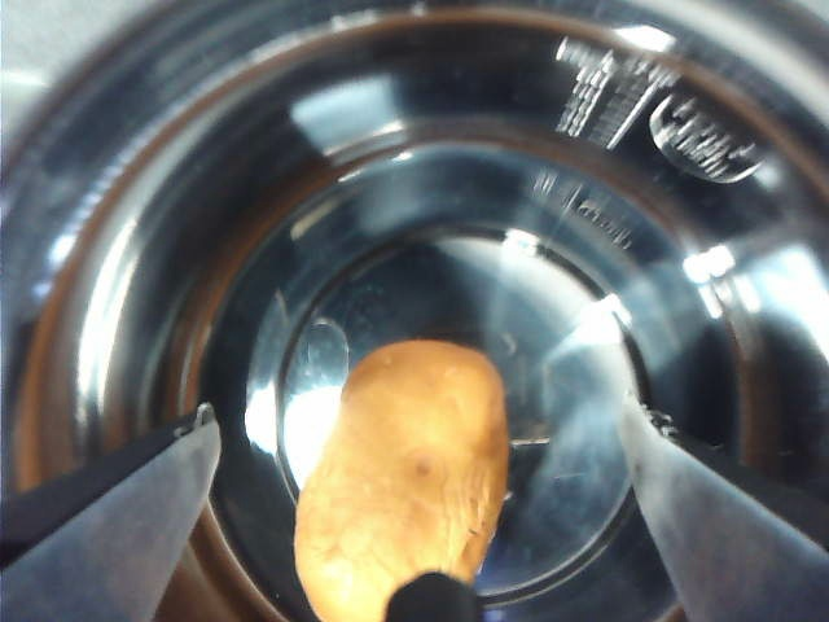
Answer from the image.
Query: how much to nudge the hand left or right for the potato located at (408, 481)
A rough figure will do. Tell me briefly.
Result: It's 4 mm to the left.
Query: From where this photo was taken, how far away is the potato located at (408, 481)? A rough figure will do. Tell me briefly.
Result: That's 144 mm.
